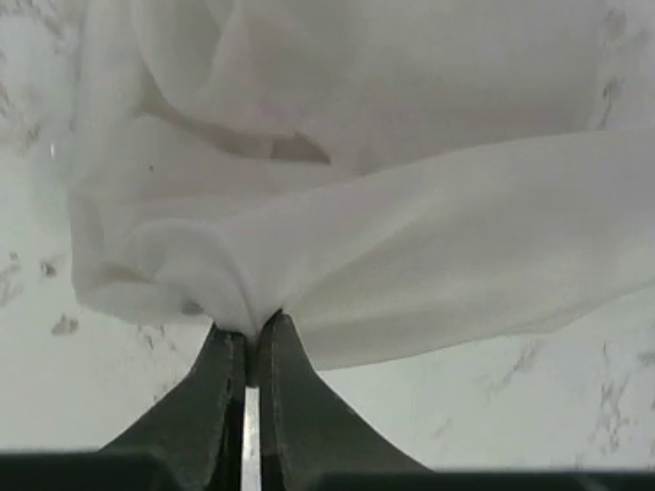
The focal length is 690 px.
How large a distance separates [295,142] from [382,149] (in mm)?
39

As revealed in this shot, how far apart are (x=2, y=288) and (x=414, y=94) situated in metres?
0.19

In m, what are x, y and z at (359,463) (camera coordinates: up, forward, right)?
(-0.024, 0.078, 0.003)

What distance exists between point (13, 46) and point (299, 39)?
0.11m

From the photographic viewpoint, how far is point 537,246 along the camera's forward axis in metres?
0.22

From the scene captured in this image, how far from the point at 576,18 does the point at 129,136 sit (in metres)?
0.21

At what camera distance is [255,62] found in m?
0.28

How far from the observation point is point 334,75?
28.9cm

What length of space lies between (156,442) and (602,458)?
37.0 centimetres

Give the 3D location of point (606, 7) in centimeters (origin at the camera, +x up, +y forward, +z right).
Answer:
(11.0, 33.2, 12.9)

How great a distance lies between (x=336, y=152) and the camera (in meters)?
0.29

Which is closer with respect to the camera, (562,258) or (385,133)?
(562,258)

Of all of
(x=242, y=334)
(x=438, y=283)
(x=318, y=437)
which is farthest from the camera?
(x=438, y=283)

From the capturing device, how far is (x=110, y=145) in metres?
0.26

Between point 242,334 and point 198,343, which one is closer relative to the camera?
point 242,334

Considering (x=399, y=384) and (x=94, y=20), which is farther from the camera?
(x=399, y=384)

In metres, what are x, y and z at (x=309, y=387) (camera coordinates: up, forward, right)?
(-0.022, 0.105, -0.003)

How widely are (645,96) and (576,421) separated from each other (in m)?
0.17

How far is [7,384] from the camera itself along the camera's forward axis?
0.27 meters

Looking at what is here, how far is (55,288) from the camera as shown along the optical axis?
0.891 ft

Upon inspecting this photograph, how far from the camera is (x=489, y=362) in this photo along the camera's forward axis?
35.4 centimetres

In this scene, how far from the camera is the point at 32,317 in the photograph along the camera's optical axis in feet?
0.89

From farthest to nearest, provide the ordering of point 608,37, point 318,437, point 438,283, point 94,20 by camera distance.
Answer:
point 608,37
point 94,20
point 438,283
point 318,437
